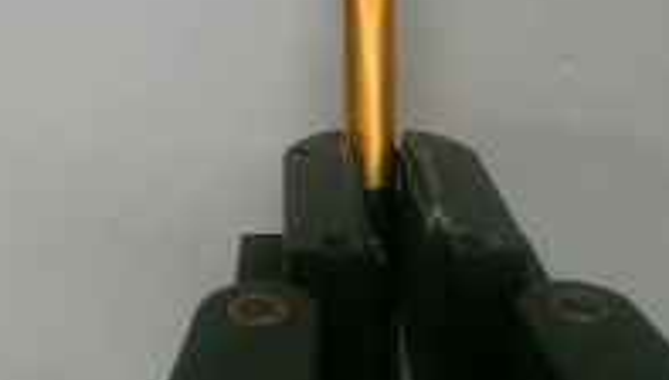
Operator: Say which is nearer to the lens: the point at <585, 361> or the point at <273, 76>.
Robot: the point at <585, 361>
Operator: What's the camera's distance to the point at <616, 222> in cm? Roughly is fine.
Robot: approximately 11 cm
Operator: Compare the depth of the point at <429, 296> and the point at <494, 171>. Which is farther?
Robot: the point at <494, 171>
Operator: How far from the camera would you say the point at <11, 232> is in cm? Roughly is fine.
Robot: approximately 12 cm
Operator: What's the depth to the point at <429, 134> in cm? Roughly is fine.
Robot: approximately 11 cm
